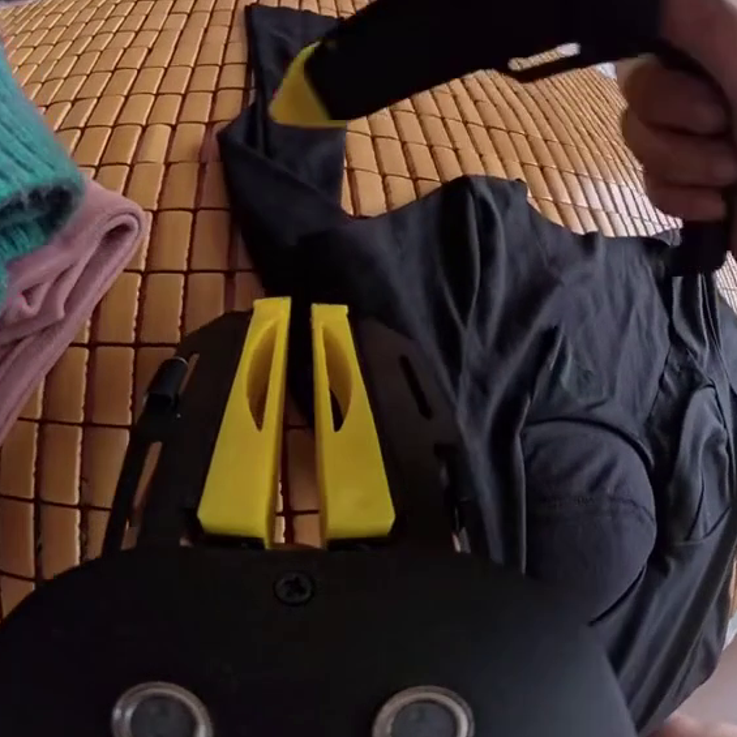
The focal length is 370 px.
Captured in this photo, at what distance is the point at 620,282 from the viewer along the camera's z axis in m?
0.255

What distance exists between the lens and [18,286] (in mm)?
92

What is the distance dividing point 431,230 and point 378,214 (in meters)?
0.031

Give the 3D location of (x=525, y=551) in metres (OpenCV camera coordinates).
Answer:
(0.079, 0.092, 0.167)

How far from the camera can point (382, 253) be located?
17.5cm

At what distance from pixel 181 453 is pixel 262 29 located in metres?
0.337

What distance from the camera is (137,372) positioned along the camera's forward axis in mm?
139

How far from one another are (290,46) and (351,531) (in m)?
0.328

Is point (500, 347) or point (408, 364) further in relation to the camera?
point (500, 347)

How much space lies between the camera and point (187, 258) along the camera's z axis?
0.156 meters

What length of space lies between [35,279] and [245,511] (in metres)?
0.123

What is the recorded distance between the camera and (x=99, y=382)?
0.435ft

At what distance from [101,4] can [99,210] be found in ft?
1.155

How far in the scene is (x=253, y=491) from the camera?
0.224ft

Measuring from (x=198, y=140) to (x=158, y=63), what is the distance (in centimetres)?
10.7

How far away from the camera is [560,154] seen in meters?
0.285

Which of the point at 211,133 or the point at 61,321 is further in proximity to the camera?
the point at 211,133

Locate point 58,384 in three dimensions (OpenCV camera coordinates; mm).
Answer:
(-135, 13, 126)

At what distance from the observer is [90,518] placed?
0.391 feet

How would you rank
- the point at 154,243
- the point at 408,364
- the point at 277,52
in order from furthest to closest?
the point at 277,52
the point at 154,243
the point at 408,364

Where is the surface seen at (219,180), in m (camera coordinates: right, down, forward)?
(-0.080, -0.101, 0.170)

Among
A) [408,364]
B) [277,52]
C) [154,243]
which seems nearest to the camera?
[408,364]
